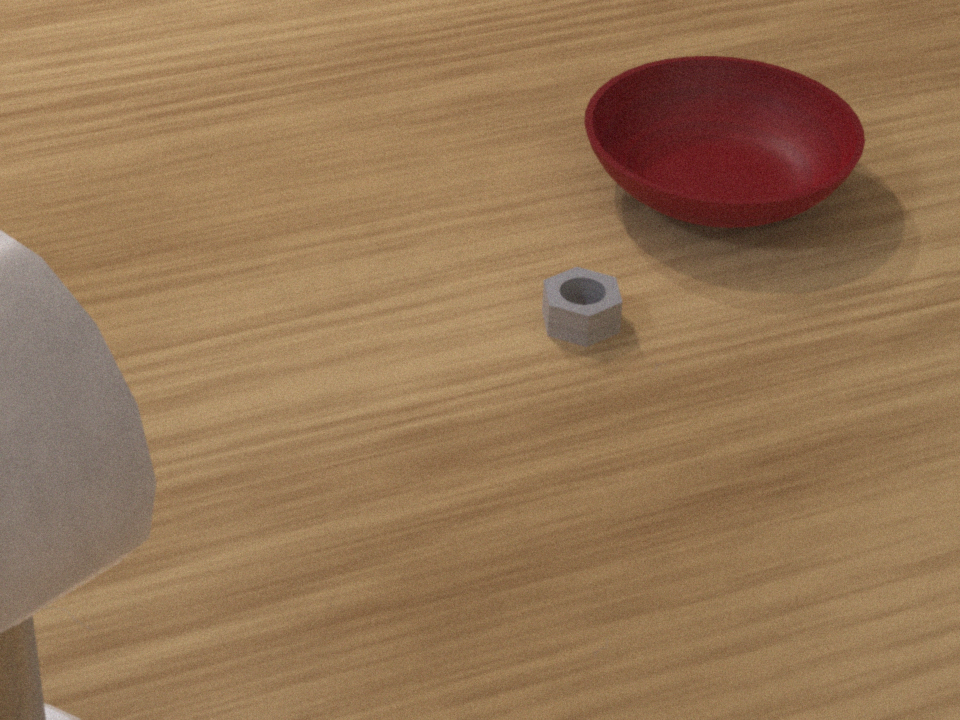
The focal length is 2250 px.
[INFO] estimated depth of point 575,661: 66.1 centimetres
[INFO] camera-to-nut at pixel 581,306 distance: 77.8 centimetres
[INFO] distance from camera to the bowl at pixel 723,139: 88.4 centimetres
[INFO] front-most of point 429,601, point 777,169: Point 429,601
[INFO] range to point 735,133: 88.5 centimetres
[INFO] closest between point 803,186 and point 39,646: Point 39,646
